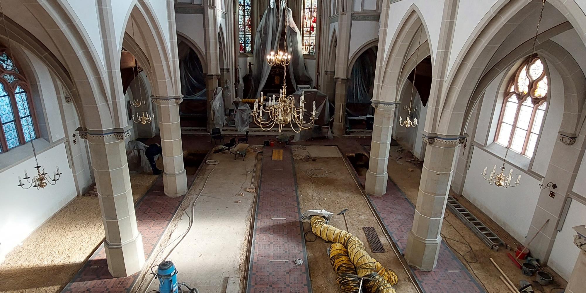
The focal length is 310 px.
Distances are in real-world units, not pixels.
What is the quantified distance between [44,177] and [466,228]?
10697 mm

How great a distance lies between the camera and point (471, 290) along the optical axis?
6883 millimetres

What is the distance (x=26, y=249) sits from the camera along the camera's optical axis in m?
7.96

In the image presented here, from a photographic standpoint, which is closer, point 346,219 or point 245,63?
point 346,219

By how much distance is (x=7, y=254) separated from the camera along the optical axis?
7.73 meters

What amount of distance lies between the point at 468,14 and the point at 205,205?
862cm

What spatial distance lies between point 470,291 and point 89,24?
9156 millimetres

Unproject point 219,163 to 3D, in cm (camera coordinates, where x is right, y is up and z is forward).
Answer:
(-319, -72, 1370)

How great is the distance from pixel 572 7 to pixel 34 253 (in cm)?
1146

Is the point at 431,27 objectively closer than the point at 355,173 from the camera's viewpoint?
Yes

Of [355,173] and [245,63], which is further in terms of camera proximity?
[245,63]

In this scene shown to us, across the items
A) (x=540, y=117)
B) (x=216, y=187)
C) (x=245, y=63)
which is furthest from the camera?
(x=245, y=63)

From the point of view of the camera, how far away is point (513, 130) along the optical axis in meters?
9.43

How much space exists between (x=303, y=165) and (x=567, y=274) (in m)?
9.04

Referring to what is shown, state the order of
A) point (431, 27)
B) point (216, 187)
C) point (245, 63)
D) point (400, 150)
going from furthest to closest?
point (245, 63) → point (400, 150) → point (216, 187) → point (431, 27)

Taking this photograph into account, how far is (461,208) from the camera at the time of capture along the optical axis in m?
10.4

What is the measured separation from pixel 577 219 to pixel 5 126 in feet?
46.9

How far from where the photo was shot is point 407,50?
921 cm

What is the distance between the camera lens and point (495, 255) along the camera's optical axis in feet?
27.0

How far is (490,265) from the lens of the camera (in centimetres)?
784

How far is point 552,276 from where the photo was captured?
24.5ft

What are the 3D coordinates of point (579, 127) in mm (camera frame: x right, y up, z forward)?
(6554, 439, 7195)

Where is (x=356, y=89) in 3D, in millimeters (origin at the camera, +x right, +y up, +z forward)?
(4603, 4116, 22734)
